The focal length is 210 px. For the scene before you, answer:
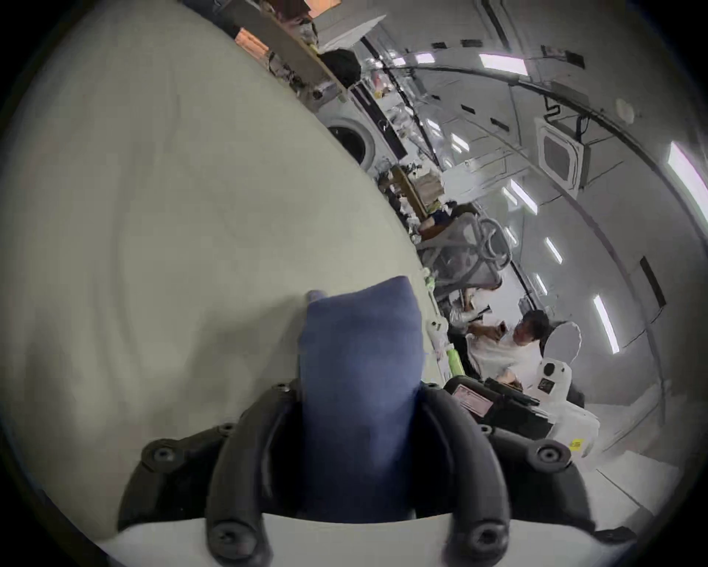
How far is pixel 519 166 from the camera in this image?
4916 mm

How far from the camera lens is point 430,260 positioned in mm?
1357

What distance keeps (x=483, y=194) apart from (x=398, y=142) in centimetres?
681.9

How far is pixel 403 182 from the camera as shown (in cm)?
134.9

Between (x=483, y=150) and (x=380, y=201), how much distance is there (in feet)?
24.455

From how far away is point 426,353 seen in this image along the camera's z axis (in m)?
0.488

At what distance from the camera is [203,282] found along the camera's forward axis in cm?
10.8

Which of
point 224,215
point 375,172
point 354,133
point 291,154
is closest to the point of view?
point 224,215

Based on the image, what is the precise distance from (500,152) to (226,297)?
8.058 meters

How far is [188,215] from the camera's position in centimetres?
11.0

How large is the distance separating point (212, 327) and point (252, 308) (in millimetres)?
35

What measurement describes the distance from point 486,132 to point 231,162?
852.9cm

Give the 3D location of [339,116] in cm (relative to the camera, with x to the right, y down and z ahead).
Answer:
(-8.6, -95.3, 94.1)

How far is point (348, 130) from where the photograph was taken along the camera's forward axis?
3.406 ft

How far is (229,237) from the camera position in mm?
138

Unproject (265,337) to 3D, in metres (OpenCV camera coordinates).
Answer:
(-0.061, 0.036, 0.133)

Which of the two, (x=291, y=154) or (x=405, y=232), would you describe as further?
(x=405, y=232)

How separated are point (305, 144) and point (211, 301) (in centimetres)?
40.9

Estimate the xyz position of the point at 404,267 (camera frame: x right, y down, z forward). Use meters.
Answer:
(0.164, -0.056, 0.675)

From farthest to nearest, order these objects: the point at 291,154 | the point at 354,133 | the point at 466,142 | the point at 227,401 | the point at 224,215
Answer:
the point at 466,142 → the point at 354,133 → the point at 291,154 → the point at 224,215 → the point at 227,401

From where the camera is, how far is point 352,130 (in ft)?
3.393

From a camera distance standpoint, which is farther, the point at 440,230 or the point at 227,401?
the point at 440,230

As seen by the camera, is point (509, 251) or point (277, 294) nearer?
point (277, 294)
